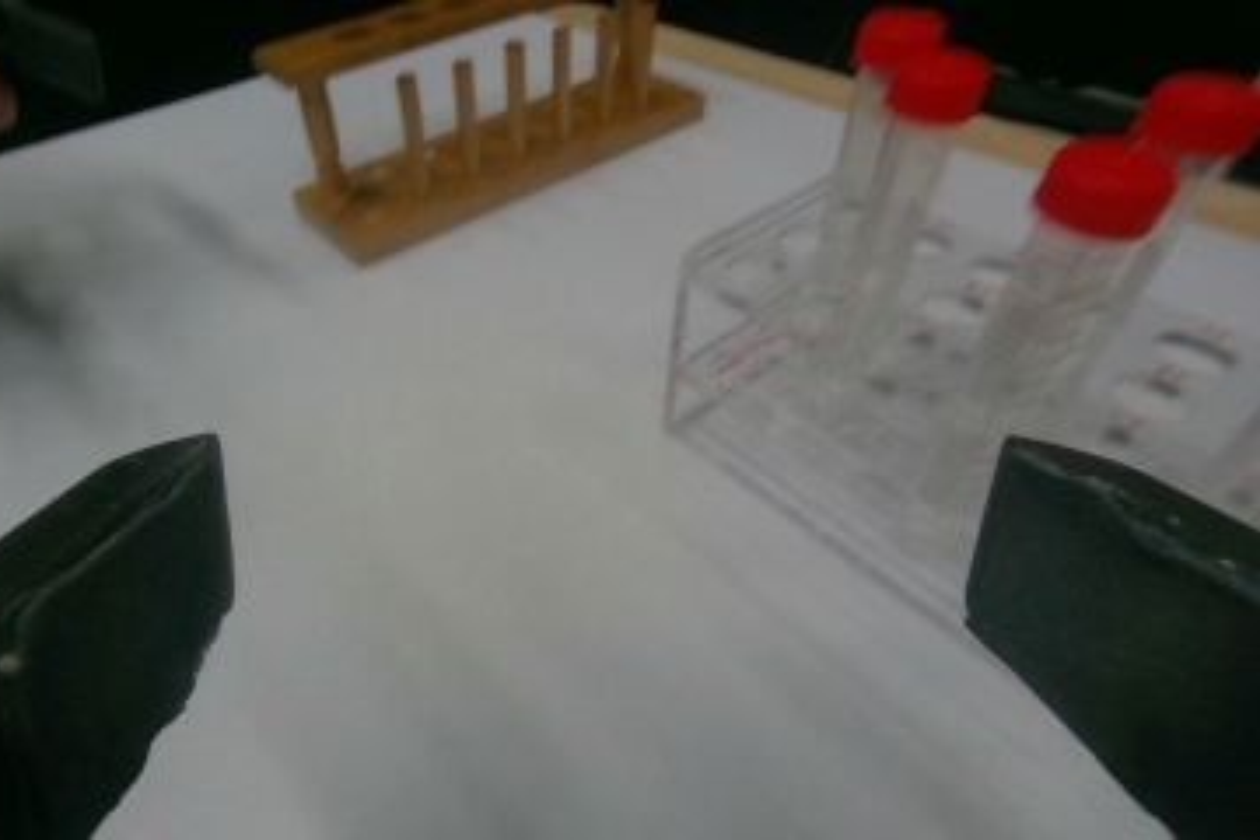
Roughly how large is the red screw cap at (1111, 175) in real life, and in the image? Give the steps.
Physical span ~ 1.9 cm
Edge pixels: (1084, 231), (1128, 143)
Apparent span = sqrt((1128 - 1084)**2 + (231 - 143)**2) = 98 px
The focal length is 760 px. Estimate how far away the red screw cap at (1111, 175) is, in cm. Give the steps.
Distance from the camera = focal length * physical span / apparent span = 760 * 1.9 / 98 = 14.7 cm
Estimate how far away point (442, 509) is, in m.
0.255
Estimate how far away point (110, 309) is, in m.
0.349
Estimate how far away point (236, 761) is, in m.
0.197
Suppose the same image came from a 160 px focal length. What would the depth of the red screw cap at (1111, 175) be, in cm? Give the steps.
Distance from the camera = focal length * physical span / apparent span = 160 * 1.9 / 98 = 3.1 cm
